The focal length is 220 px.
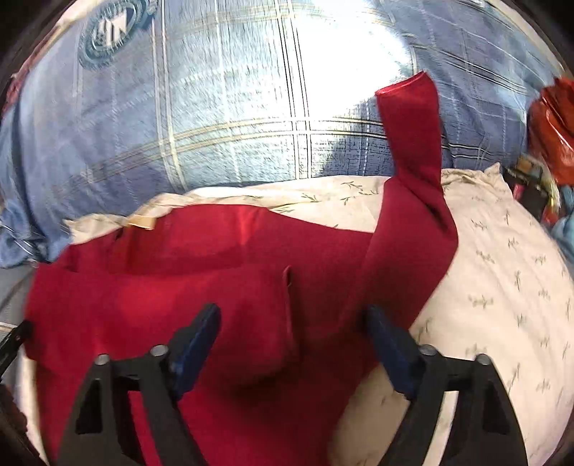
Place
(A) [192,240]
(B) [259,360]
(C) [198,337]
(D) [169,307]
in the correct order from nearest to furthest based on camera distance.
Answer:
1. (C) [198,337]
2. (B) [259,360]
3. (D) [169,307]
4. (A) [192,240]

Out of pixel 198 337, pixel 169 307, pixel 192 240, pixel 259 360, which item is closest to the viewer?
pixel 198 337

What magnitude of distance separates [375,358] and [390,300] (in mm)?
35

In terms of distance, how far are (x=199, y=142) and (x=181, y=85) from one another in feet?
0.249

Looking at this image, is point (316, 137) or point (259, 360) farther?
point (316, 137)

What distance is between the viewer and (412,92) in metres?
0.165

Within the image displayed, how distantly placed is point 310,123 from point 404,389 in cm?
24.1

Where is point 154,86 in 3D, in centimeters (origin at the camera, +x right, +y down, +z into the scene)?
(-15.4, -18.0, 16.9)

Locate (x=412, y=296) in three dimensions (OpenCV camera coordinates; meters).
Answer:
(0.079, 0.034, 0.123)

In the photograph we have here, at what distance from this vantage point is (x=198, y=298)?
0.505ft

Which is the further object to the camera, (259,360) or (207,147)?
(207,147)

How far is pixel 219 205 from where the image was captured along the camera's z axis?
224mm

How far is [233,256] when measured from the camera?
7.02 inches

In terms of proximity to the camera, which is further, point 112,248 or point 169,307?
point 112,248

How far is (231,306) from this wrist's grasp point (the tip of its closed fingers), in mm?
45

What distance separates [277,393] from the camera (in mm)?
103

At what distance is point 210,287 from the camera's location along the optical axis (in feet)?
0.525

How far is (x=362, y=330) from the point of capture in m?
0.108

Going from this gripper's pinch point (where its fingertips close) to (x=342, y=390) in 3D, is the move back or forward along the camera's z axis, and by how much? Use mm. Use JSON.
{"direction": "back", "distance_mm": 30}

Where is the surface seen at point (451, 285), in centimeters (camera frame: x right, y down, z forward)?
(13.2, 3.4, 14.3)

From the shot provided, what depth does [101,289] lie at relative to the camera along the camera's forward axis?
0.541ft

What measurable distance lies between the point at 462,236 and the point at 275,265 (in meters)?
0.187

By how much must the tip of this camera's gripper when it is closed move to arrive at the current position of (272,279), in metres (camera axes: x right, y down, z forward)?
(-0.013, -0.011, 0.029)

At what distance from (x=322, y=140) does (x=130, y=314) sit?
0.262m

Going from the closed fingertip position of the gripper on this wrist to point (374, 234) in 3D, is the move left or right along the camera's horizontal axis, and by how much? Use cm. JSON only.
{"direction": "right", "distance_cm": 6.2}

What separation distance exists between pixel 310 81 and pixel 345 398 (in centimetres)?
27.0

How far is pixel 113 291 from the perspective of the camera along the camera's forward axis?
165 mm
